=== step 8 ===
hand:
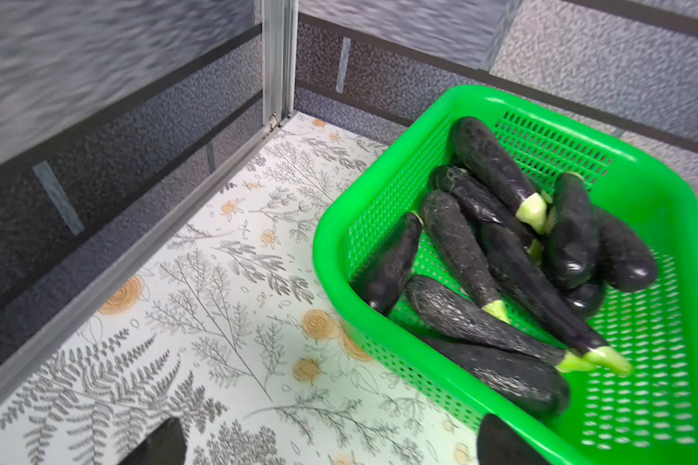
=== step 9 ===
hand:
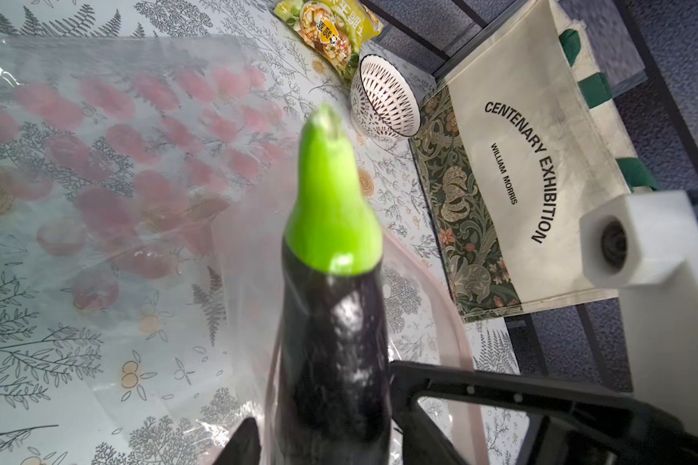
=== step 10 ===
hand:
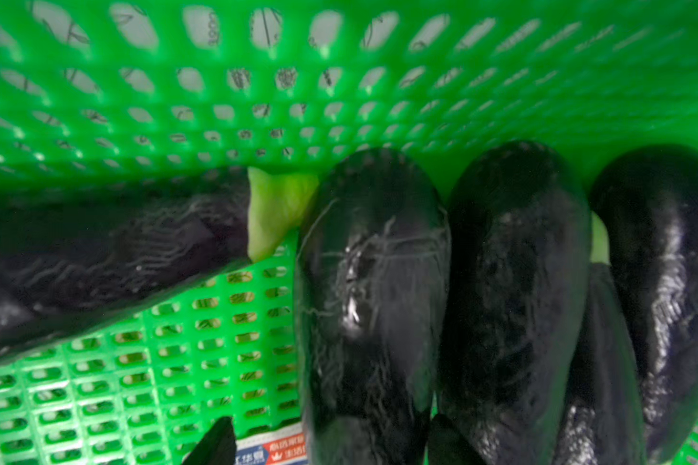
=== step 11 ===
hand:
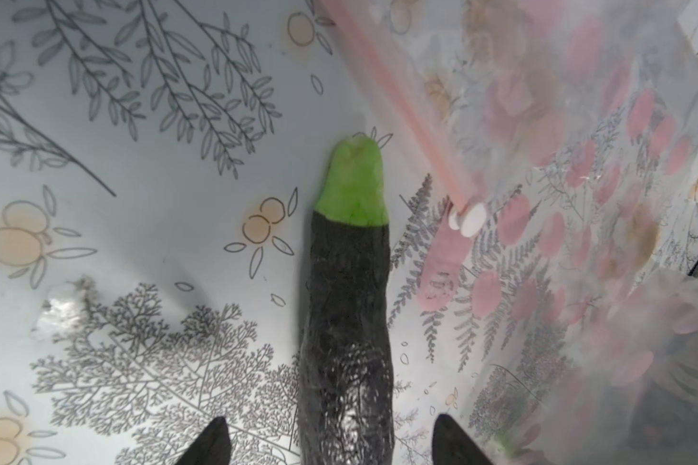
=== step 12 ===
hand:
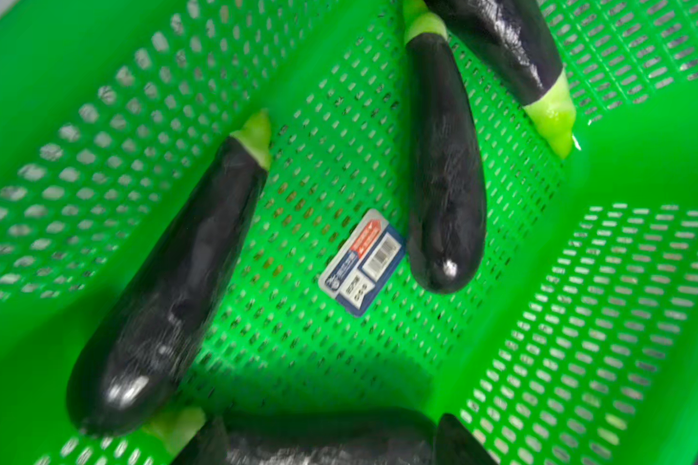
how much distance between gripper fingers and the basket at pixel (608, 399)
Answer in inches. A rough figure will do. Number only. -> 6
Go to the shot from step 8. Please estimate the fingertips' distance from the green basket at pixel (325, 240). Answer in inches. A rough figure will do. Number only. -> 5
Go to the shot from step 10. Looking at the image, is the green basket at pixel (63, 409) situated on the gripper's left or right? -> left
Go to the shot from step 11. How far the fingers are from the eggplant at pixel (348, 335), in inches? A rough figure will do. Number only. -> 1
